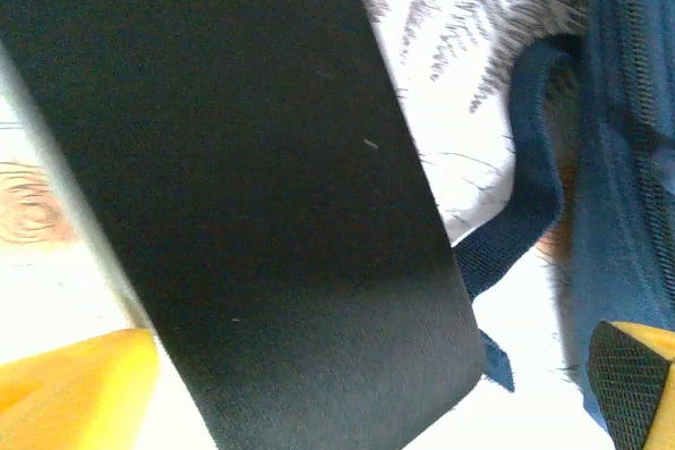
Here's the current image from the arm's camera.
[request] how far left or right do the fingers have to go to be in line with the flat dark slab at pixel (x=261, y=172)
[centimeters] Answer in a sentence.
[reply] The left-right offset of the flat dark slab at pixel (x=261, y=172) with respect to the end effector is 2.6 cm to the left.
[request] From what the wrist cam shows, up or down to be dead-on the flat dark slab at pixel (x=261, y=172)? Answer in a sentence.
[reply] Pointing the TCP at the flat dark slab at pixel (x=261, y=172) means moving it in the image up.
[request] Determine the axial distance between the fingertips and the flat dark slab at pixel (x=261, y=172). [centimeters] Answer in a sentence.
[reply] In the pointing direction, the distance still to close between the jaws and the flat dark slab at pixel (x=261, y=172) is 2.2 cm.
